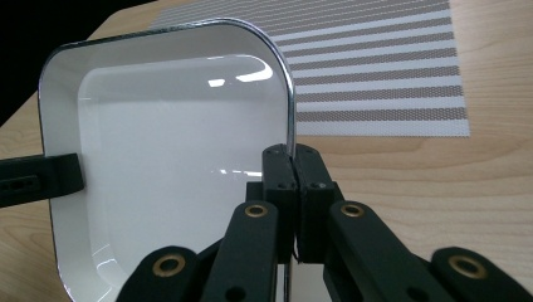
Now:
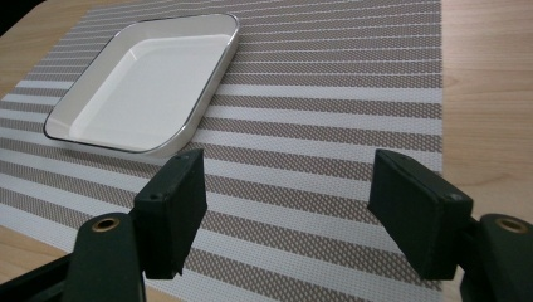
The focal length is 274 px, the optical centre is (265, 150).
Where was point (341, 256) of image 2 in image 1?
[399, 94]
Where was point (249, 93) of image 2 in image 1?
[315, 34]
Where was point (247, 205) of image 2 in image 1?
[331, 86]
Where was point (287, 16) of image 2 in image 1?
out of view
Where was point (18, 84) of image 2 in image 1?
hidden
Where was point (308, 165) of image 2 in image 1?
[368, 60]
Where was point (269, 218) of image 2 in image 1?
[349, 88]
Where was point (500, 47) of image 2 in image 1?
out of view
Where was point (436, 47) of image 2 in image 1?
out of view
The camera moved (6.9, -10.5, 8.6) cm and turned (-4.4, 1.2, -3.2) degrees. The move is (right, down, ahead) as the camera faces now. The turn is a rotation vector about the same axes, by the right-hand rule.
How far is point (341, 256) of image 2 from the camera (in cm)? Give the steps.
Same point in image 1: (399, 94)
Lens distortion: small
Corrected for the turn = (399, 94) rotated by (4.4, -1.2, 3.2) degrees = (398, 80)
Parallax in y = 80 - 256 = -176 px
Pixels from centre = 80 - 150 = -70 px
Depth = (focal length * move down - pixels from centre * move ahead) / parallax = (274 * (-10.5) - (-70) * 8.6) / (-176) = (-2877 - (-602)) / (-176) = -2275 / (-176) = 12.9 cm
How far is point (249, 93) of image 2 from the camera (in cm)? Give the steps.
Same point in image 1: (315, 34)
Lens distortion: small
Corrected for the turn = (315, 34) rotated by (4.4, -1.2, 3.2) degrees = (318, 12)
Parallax in y = 12 - 93 = -81 px
Pixels from centre = 12 - 150 = -138 px
Depth = (focal length * move down - pixels from centre * move ahead) / parallax = (274 * (-10.5) - (-138) * 8.6) / (-81) = (-2877 - (-1186.8)) / (-81) = -1690.2 / (-81) = 20.9 cm
